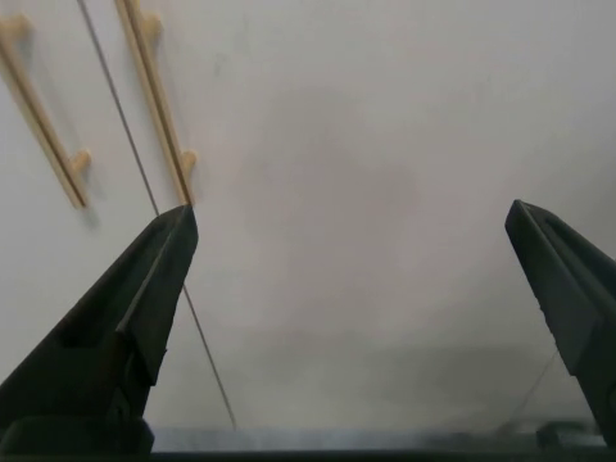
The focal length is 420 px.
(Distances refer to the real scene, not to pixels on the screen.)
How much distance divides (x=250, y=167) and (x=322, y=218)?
0.07 m

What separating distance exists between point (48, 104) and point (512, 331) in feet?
1.51

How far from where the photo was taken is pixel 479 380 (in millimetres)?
513

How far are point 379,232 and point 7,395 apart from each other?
0.961 feet

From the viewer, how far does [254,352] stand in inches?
18.64

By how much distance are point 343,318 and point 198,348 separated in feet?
0.56

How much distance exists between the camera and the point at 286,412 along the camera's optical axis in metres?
0.59

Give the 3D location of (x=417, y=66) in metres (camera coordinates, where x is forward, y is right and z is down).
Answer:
(0.245, 0.066, -0.099)

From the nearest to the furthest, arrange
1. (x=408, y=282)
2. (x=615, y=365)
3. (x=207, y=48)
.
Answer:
(x=615, y=365) → (x=207, y=48) → (x=408, y=282)

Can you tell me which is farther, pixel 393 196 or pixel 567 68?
pixel 393 196

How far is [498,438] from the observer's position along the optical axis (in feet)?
2.14

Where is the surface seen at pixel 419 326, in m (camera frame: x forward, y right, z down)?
(0.430, 0.117, 0.100)

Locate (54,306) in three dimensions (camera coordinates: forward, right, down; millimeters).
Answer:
(418, -252, 75)

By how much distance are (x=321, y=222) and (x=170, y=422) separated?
46.5 cm

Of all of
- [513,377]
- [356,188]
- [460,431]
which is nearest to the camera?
[356,188]

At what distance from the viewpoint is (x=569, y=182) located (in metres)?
0.30

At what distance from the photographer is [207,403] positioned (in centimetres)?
57.1

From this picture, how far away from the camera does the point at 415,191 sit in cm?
30.9

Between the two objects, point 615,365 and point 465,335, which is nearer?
point 615,365

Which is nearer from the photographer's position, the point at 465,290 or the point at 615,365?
the point at 615,365

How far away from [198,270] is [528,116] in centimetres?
29.0

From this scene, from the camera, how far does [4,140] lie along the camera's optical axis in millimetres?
289

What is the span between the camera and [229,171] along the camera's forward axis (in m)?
0.30
